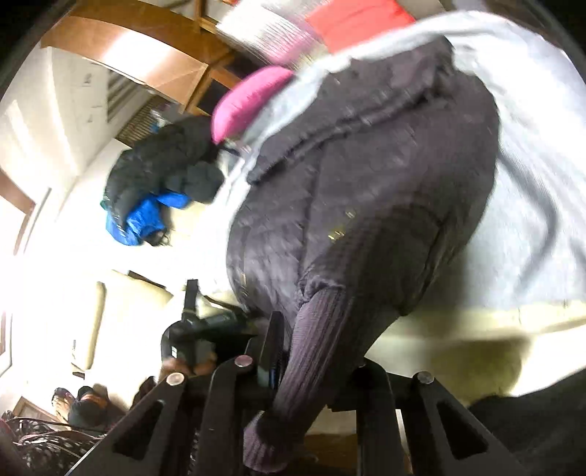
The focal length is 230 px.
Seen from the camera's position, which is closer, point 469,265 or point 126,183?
point 469,265

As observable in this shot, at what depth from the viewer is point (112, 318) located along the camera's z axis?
774 mm

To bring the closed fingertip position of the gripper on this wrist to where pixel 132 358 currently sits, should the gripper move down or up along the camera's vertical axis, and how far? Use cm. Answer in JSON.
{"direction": "down", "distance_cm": 40.0}

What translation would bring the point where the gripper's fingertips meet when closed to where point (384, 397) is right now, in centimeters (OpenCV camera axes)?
(2.7, 0.8, -7.0)

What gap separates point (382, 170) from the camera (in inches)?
8.46

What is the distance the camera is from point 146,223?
740 mm

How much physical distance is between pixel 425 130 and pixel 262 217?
29.1 centimetres

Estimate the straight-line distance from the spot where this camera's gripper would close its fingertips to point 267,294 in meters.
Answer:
0.22

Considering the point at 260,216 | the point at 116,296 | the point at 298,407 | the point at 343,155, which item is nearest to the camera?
the point at 298,407

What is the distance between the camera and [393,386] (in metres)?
0.07

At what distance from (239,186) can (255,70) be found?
2.880 feet

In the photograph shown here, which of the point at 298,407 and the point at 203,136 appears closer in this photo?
the point at 298,407

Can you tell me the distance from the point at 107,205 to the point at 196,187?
48.6 cm

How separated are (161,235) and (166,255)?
0.09m

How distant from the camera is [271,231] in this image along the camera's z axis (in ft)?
1.13

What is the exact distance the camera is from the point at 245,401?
6.5 cm

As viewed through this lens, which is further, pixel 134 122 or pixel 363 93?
pixel 134 122

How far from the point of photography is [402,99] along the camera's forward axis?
0.666 feet

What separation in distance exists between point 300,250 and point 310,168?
0.13 m

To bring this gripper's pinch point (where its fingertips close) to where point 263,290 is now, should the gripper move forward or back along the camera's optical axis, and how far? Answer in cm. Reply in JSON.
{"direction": "forward", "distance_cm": 22.3}

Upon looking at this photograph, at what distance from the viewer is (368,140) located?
250 millimetres

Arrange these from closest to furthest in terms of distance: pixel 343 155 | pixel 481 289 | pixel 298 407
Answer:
pixel 298 407, pixel 481 289, pixel 343 155

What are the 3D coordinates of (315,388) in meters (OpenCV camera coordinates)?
(0.006, 0.045, 0.068)

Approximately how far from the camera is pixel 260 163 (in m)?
0.46

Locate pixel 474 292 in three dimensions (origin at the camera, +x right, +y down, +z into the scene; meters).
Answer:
(0.144, 0.028, 0.141)

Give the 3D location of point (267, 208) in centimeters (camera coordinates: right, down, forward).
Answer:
(-5.1, -8.6, 38.2)

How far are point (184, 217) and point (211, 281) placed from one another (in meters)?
0.47
